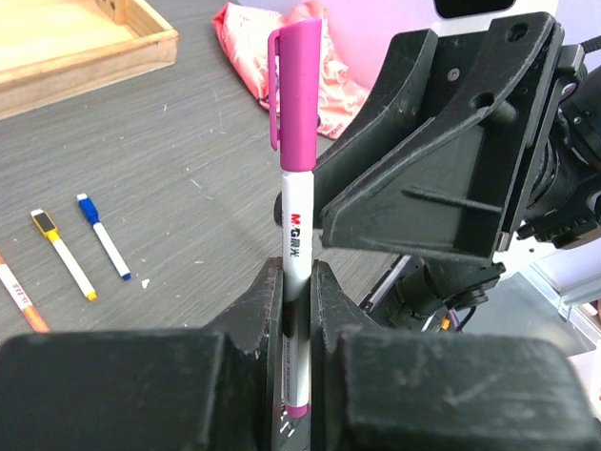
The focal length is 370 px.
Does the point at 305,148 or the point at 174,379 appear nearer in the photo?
the point at 174,379

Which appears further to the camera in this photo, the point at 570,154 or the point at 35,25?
the point at 35,25

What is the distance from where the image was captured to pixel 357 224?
0.13 m

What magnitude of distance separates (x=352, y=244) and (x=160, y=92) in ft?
1.71

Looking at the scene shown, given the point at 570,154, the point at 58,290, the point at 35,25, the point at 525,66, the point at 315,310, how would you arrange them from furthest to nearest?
the point at 35,25
the point at 58,290
the point at 570,154
the point at 525,66
the point at 315,310

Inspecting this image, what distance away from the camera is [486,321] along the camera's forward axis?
59.2 cm

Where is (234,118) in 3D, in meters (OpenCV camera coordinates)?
(-0.103, -0.168, 0.587)

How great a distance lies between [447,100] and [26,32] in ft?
1.89

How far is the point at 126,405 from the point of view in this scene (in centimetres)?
3.1

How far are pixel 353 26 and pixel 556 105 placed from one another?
2.126ft

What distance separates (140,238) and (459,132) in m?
0.38

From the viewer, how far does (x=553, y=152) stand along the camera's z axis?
0.21 meters

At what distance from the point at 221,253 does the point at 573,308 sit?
2.231 ft

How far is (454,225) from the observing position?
16.0 cm

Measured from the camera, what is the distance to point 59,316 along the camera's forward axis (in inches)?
13.79

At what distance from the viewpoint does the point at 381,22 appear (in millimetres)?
682

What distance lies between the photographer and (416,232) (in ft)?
0.48

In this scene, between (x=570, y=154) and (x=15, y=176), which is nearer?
(x=570, y=154)

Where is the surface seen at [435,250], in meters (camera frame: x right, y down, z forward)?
(0.054, 0.010, 0.150)

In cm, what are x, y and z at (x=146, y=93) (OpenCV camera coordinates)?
(-22.4, -19.1, 53.7)

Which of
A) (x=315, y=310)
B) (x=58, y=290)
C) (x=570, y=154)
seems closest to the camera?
(x=315, y=310)

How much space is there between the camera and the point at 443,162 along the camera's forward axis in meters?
0.14

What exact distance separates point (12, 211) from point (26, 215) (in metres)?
0.01
